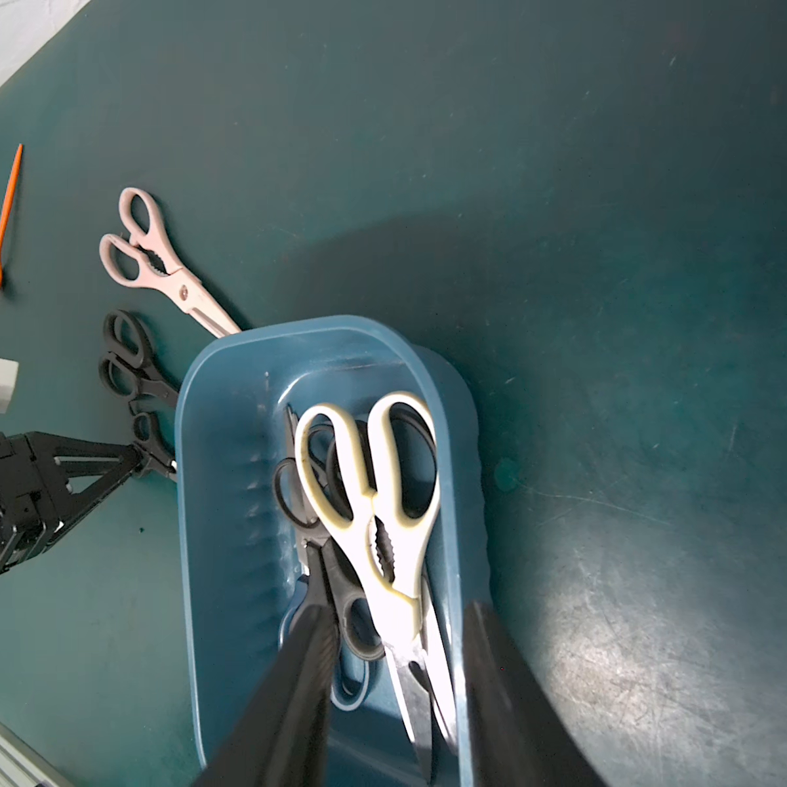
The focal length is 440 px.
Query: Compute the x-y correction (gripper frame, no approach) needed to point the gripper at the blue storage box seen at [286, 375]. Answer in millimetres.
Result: 60 millimetres left, then 31 millimetres down
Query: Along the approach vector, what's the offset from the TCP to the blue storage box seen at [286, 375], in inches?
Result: 7.5 inches
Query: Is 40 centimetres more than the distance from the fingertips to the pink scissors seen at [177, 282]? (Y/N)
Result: Y
